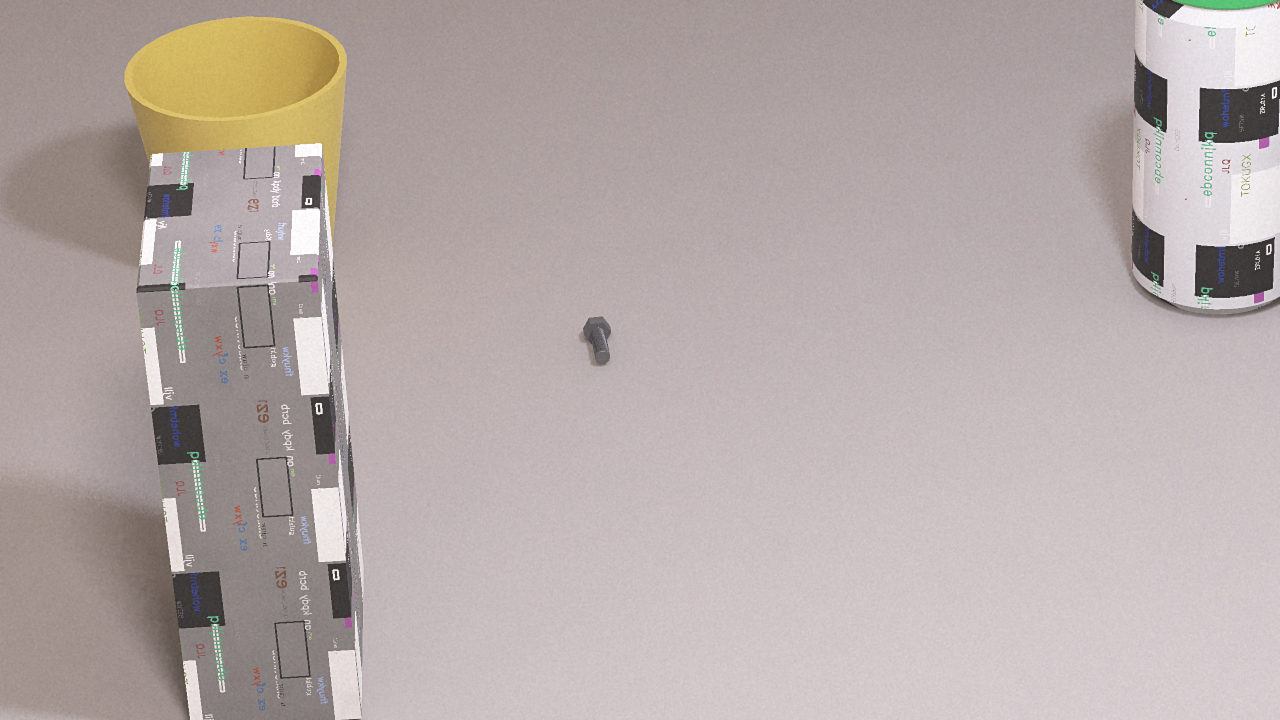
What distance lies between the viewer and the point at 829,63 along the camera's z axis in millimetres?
1879

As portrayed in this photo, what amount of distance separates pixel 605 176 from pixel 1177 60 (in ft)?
0.93

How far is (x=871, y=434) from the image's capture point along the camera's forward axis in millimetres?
1623

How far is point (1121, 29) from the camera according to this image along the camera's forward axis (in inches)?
74.56

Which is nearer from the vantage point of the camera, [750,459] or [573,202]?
[750,459]

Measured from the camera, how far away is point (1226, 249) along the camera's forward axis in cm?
166.2

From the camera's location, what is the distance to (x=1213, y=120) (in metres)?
1.63

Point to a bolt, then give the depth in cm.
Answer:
[598, 337], 167.8 cm

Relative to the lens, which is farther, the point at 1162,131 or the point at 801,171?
the point at 801,171

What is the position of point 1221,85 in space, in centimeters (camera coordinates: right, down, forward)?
(22.0, -10.4, 162.5)

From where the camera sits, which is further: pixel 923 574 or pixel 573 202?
pixel 573 202

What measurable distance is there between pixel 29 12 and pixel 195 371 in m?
0.59

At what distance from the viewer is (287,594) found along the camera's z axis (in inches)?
57.23

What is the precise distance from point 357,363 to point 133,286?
116mm

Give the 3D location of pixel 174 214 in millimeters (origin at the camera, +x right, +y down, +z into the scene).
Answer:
(-155, -48, 1430)

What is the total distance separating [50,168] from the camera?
6.007 ft

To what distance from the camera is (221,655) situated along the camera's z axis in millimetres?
1466

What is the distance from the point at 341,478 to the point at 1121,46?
0.56 metres
